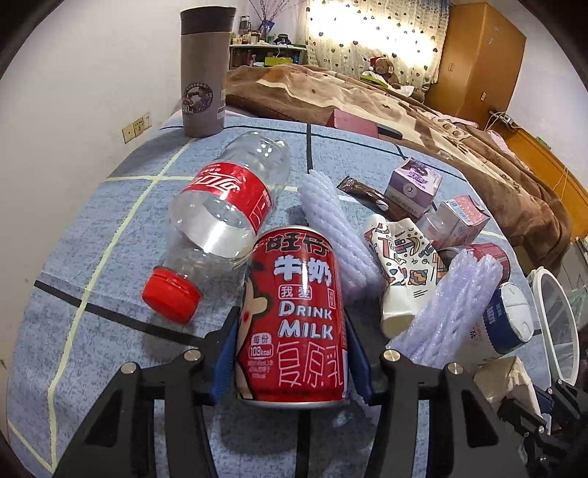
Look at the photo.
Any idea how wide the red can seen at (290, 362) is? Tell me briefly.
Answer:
roughly 45mm
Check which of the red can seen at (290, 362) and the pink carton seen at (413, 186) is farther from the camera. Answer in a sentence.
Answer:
The pink carton, it's more distant.
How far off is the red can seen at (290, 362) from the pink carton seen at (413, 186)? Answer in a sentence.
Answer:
That's roughly 206mm.
